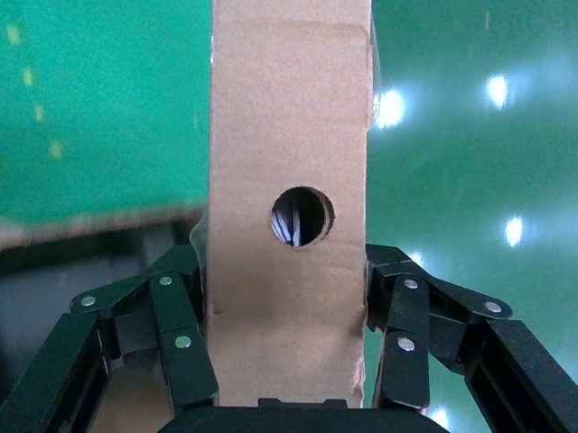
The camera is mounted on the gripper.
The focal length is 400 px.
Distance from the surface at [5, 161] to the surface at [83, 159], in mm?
85 millimetres.
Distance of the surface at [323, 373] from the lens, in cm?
12.6 centimetres.
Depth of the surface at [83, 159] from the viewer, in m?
0.458 metres.
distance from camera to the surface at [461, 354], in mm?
118 millimetres.
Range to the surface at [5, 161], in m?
0.431 metres.
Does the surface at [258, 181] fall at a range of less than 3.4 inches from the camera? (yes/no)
No.
